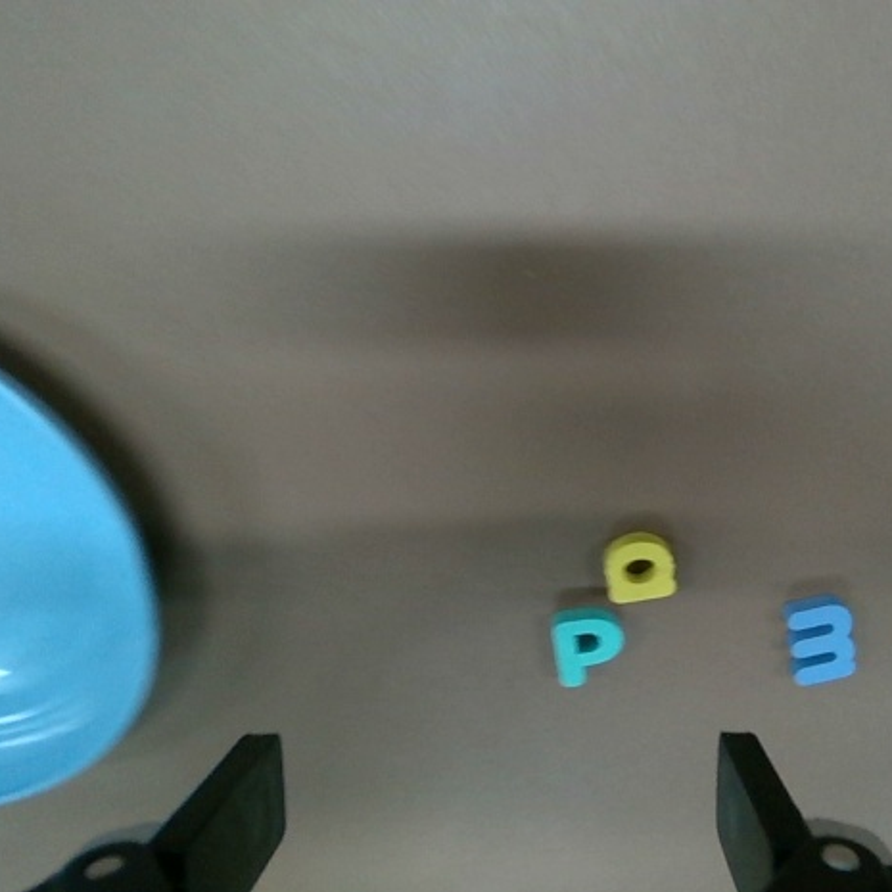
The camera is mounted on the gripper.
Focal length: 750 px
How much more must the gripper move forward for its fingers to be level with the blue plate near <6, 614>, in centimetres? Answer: 9.9 centimetres
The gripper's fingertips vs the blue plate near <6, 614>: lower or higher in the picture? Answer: lower
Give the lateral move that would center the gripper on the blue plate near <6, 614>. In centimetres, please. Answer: 18.3 centimetres left
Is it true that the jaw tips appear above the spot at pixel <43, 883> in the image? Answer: yes
